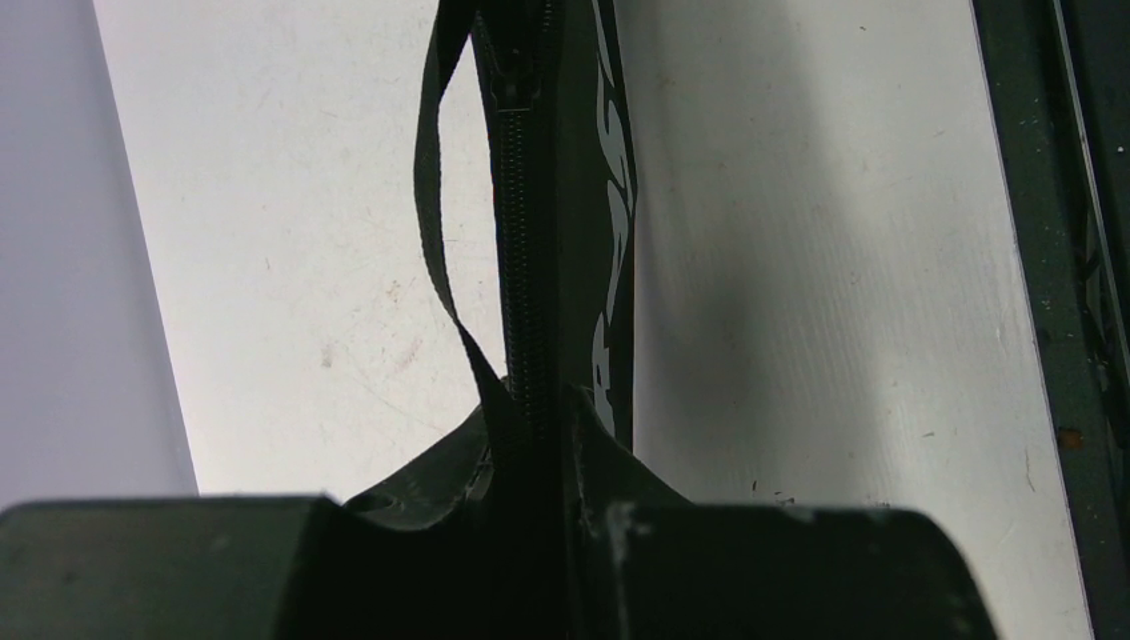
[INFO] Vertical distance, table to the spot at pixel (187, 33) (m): 0.000
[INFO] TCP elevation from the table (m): 0.166
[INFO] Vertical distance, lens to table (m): 0.288
